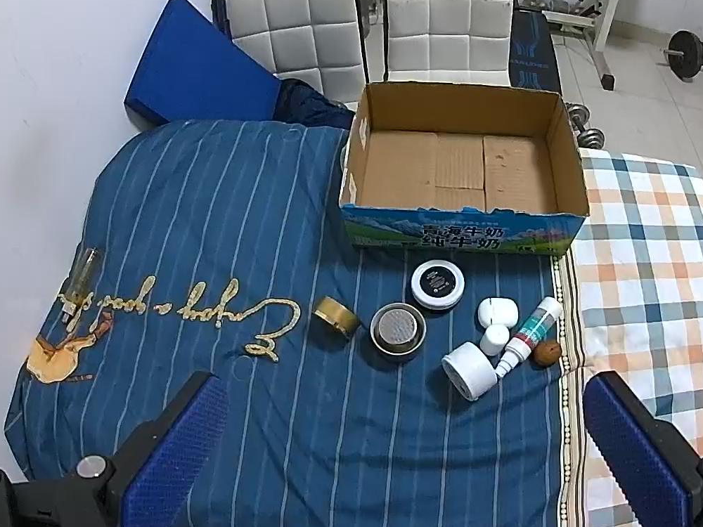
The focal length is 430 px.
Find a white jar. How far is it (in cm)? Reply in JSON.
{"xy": [468, 369], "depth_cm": 48.3}
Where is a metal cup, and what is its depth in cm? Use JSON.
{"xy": [398, 327], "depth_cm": 52.9}
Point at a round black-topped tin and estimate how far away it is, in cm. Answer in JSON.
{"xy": [437, 283], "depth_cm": 57.7}
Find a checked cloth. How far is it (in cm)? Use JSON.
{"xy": [655, 263], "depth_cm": 60.6}
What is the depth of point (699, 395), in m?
0.49
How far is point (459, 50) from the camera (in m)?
1.23
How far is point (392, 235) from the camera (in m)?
0.60
